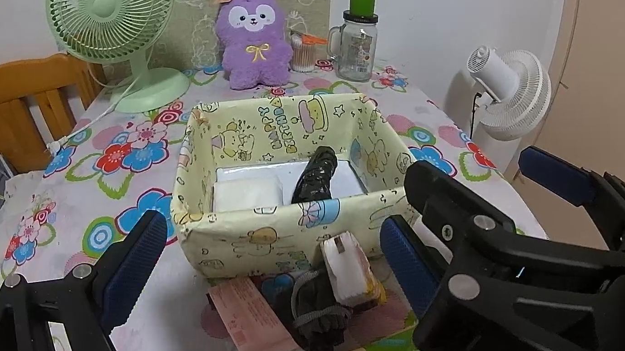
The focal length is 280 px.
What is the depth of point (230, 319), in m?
0.182
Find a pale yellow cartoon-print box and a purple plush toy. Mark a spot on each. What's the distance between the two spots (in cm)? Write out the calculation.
Pale yellow cartoon-print box: pixel (244, 132), depth ≈ 31.1 cm
Purple plush toy: pixel (249, 26), depth ≈ 50.4 cm
Gap across the image ≈ 20.5 cm
Depth gap = 50.4 - 31.1 = 19.3 cm
Straight-line distance = √(gap across the image² + depth gap²) = √(20.5² + 19.3²) = 28.2 cm
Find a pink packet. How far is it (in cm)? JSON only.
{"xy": [257, 331], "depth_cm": 16.9}
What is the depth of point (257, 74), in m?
0.521
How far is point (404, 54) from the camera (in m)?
0.691
